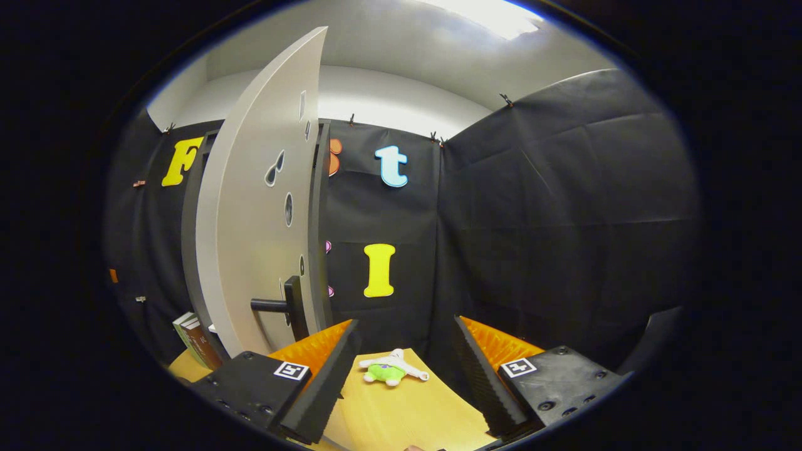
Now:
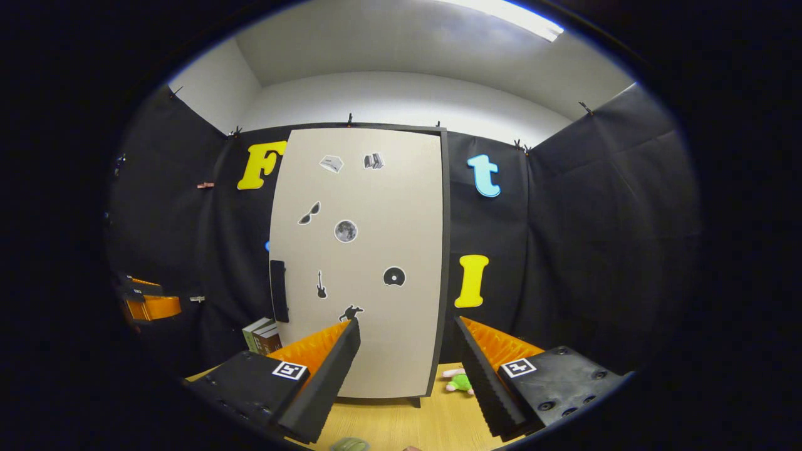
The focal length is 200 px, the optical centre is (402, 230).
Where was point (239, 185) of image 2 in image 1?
[163, 182]
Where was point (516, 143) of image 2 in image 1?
[432, 135]
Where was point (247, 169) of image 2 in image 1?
[171, 165]
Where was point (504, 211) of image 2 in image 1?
[412, 201]
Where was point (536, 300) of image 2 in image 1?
[449, 288]
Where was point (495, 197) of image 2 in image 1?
[401, 187]
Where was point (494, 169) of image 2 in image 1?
[402, 160]
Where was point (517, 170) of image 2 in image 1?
[429, 161]
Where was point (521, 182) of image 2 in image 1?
[432, 172]
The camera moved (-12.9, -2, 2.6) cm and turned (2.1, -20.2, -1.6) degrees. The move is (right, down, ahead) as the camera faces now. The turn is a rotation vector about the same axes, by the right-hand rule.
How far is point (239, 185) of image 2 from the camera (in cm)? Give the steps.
Same point in image 1: (163, 182)
Lens distortion: too large to triangulate
Estimated depth ≈ 64.5 cm
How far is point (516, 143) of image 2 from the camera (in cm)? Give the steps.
Same point in image 1: (432, 135)
Lens distortion: too large to triangulate
Estimated depth ≈ 109.7 cm
